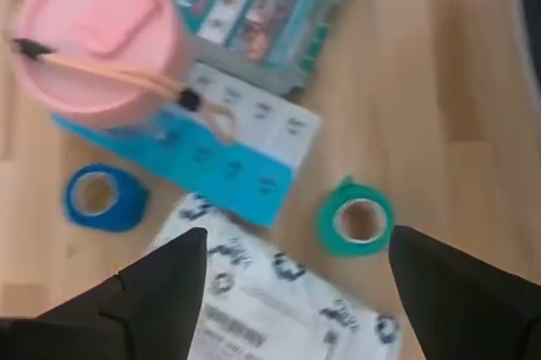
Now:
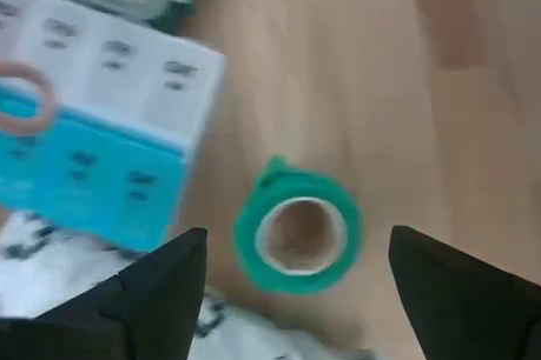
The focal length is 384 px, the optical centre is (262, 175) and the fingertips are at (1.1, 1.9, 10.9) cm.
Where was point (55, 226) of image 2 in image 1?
[210, 204]
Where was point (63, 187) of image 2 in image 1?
[221, 181]
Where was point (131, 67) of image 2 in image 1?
[270, 118]
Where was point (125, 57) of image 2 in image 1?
[267, 112]
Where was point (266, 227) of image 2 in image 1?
[340, 214]
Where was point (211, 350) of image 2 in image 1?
[296, 288]
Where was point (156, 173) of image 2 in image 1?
[275, 179]
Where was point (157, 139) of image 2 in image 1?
[278, 160]
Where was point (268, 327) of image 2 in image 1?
[328, 283]
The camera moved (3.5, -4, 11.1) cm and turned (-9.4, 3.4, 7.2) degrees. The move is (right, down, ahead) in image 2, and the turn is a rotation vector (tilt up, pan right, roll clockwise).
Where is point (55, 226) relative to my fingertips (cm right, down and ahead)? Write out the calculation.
In image 1: (210, 204)
Lens distortion: small
Corrected for the turn = (210, 204) rotated by (9.4, -3.4, -7.2) degrees = (187, 149)
Disparity in x = 187 - 55 = 132 px
Pixels from centre = 187 - 262 = -75 px
Depth = (focal length * move right - pixels from centre * move ahead) / disparity = (384 * 3.5 - (-75) * 11.1) / 132 = (1344 - (-832.5)) / 132 = 2176.5 / 132 = 16.5 cm
Right of the camera = (x - centre x) * depth / focal length = (55 - 262) * 16.5 / 384 = -8.9 cm
Down from the camera = (y - centre y) * depth / focal length = (226 - 175) * 16.5 / 384 = 2.2 cm
From the fingertips = (right, down, depth) - fingertips = (-8.9, 2.2, 16.5) - (1.1, 1.9, 10.9) = (-10.0, 0.3, 5.6) cm
Would closing now pinch that exact spot? no
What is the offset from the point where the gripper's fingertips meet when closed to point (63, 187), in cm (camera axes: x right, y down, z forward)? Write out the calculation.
In image 1: (221, 181)
Lens distortion: small
Corrected for the turn = (221, 181) rotated by (9.4, -3.4, -7.2) degrees = (194, 124)
Disparity in x = 194 - 63 = 131 px
Pixels from centre = 194 - 262 = -68 px
Depth = (focal length * move right - pixels from centre * move ahead) / disparity = (384 * 3.5 - (-68) * 11.1) / 131 = (1344 - (-754.8)) / 131 = 2098.8 / 131 = 16.0 cm
Right of the camera = (x - centre x) * depth / focal length = (63 - 262) * 16.0 / 384 = -8.3 cm
Down from the camera = (y - centre y) * depth / focal length = (187 - 175) * 16.0 / 384 = 0.5 cm
From the fingertips = (right, down, depth) - fingertips = (-8.3, 0.5, 16.0) - (1.1, 1.9, 10.9) = (-9.4, -1.4, 5.1) cm
Would closing now pinch that exact spot? no
